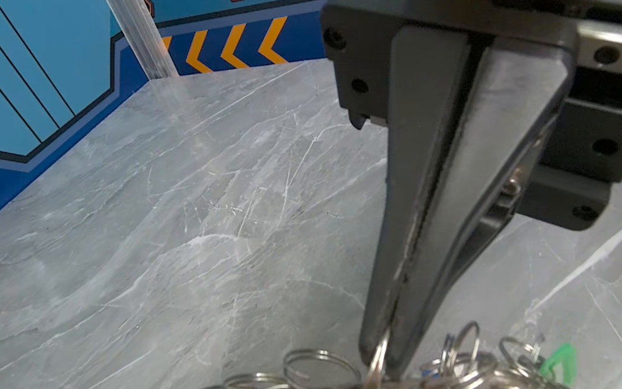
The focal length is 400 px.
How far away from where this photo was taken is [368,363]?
9.1 cm

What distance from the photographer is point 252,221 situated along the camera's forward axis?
397 mm

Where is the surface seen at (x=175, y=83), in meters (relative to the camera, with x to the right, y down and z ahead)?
(-0.235, -0.182, 0.737)

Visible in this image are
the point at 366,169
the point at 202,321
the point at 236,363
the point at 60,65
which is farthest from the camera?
the point at 60,65

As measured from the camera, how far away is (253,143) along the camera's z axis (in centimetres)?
50.5

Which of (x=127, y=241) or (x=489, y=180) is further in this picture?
(x=127, y=241)

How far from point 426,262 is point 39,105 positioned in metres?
0.72

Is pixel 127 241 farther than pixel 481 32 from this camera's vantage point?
Yes

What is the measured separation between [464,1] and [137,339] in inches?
12.72

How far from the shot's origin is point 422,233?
93 mm

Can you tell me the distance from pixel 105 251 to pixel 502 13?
0.43 meters

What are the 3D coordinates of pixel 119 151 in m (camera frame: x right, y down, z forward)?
(-0.265, -0.055, 0.592)

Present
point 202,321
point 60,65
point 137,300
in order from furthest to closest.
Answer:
point 60,65 > point 137,300 > point 202,321

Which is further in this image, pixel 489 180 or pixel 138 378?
pixel 138 378

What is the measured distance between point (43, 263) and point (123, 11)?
50.5 cm

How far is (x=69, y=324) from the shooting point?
0.36 meters

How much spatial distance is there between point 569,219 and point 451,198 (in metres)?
0.07

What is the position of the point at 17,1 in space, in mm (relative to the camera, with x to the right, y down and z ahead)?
(-422, -261, 626)

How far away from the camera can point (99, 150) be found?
0.61m

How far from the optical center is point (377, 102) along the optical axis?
0.14 metres

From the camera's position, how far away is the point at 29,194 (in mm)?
572

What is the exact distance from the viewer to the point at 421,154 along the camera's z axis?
0.316 feet

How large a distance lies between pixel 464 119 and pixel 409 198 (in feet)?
0.07
